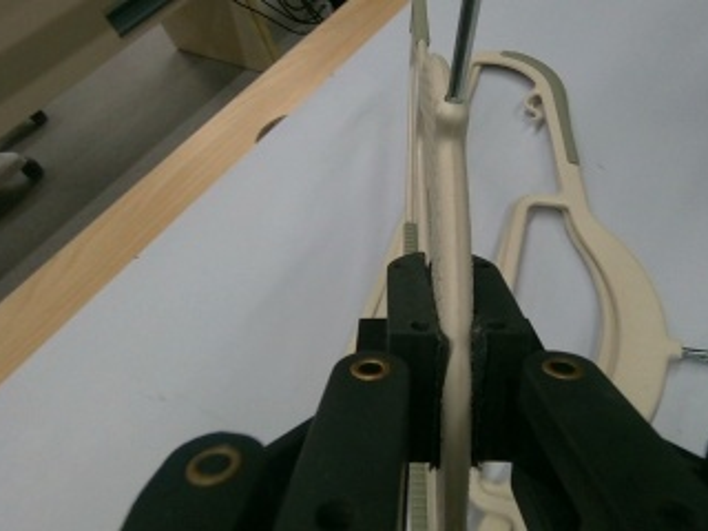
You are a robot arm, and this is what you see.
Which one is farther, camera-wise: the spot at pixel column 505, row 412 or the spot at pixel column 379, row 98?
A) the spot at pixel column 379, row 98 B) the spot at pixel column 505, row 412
A
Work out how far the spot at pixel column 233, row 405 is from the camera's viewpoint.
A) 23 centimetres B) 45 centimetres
A
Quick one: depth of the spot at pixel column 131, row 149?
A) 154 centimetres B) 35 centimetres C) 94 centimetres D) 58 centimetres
A
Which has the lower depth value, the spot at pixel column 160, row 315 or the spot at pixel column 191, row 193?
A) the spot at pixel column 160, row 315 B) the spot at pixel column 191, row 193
A
